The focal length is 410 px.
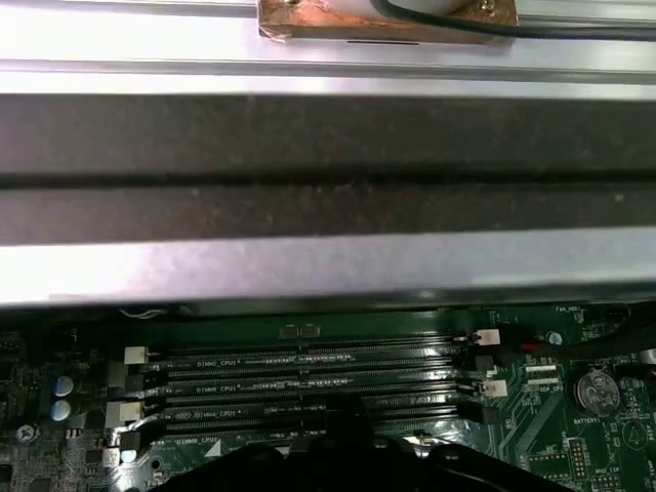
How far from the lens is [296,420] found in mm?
170

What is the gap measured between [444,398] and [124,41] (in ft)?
0.822

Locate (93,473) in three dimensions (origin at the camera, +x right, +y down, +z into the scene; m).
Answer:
(-0.093, 0.088, 0.159)

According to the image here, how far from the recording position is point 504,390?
16.4cm

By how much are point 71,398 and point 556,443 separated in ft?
0.680

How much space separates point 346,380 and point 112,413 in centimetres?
9.5

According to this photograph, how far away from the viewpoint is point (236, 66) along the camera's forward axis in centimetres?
22.9

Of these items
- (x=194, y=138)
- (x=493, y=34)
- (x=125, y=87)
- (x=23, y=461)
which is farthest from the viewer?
(x=493, y=34)

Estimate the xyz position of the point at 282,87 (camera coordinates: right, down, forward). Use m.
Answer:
(-0.026, -0.093, 0.230)

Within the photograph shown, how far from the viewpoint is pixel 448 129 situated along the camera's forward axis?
37 millimetres

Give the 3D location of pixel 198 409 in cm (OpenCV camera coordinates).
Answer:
(-5.4, 6.6, 16.7)

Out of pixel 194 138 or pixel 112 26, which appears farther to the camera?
pixel 112 26

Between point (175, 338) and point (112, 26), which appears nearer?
point (175, 338)

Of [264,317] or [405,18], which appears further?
[405,18]

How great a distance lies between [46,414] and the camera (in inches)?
6.39

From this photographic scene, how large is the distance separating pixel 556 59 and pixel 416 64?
9.1 centimetres

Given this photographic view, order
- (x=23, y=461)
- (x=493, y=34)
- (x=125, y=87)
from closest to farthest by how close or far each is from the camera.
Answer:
1. (x=23, y=461)
2. (x=125, y=87)
3. (x=493, y=34)

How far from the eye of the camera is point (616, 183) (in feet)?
0.131

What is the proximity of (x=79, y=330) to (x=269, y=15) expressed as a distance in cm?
19.2

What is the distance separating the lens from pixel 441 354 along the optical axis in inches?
7.09

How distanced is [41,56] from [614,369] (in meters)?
0.334

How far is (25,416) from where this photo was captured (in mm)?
162

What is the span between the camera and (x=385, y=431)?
6.77 inches
